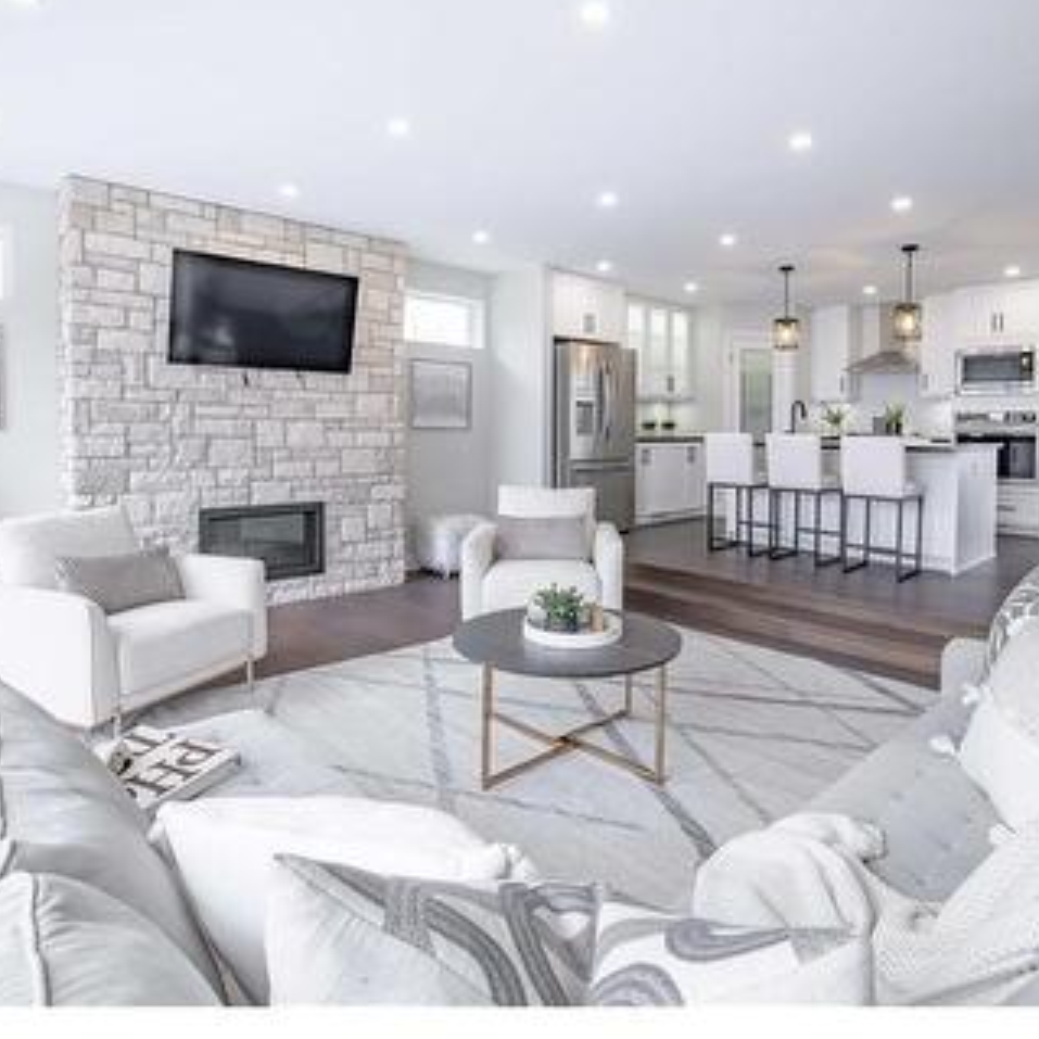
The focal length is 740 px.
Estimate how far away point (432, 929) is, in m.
0.66
